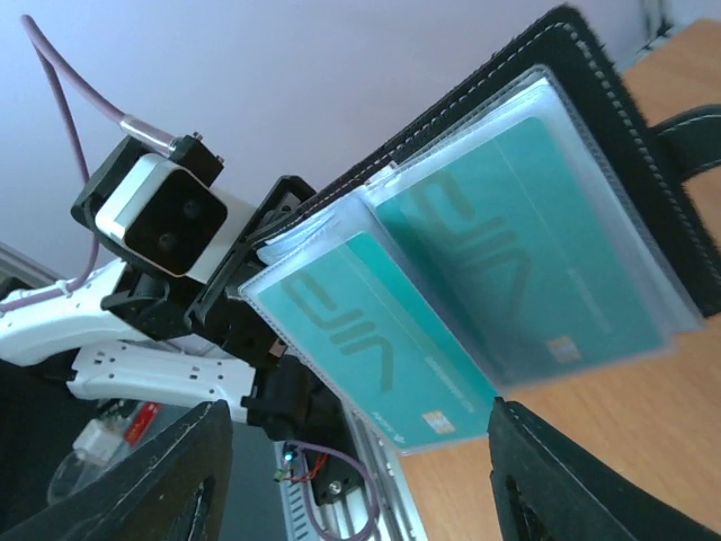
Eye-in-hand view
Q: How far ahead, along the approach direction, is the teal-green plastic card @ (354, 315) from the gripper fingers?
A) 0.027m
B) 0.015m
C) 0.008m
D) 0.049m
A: D) 0.049m
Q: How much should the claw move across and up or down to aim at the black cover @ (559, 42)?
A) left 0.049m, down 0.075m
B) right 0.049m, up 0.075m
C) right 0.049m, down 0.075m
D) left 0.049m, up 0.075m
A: B) right 0.049m, up 0.075m
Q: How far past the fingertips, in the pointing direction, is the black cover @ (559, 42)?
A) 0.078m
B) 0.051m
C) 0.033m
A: B) 0.051m
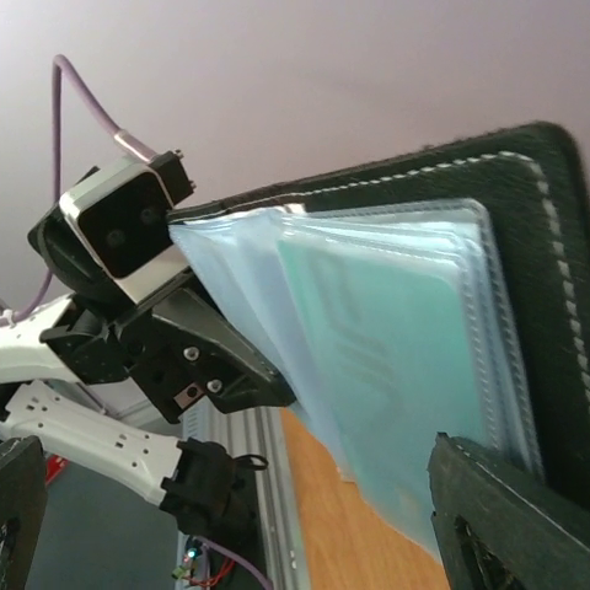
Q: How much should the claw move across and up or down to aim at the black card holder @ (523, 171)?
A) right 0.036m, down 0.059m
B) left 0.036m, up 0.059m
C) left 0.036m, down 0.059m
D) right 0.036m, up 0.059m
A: D) right 0.036m, up 0.059m
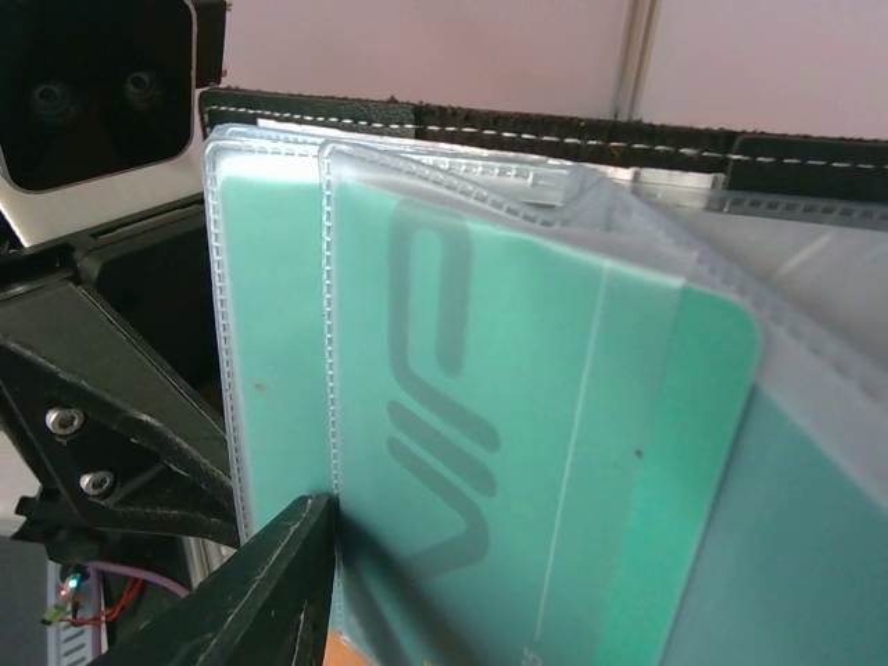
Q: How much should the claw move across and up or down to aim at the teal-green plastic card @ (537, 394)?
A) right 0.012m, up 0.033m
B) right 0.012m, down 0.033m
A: A) right 0.012m, up 0.033m
